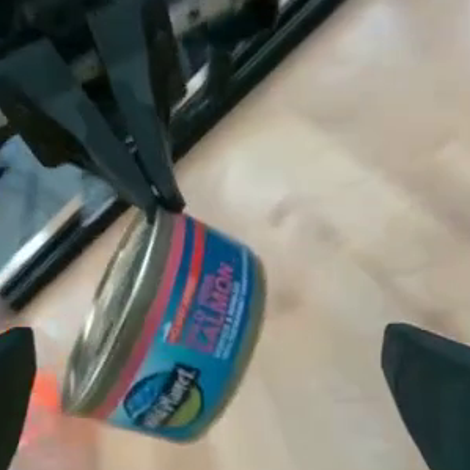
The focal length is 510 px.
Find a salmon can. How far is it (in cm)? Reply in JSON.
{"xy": [173, 326], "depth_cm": 15.2}
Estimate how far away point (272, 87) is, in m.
0.551
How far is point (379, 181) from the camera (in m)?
0.351
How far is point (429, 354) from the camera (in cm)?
9.0
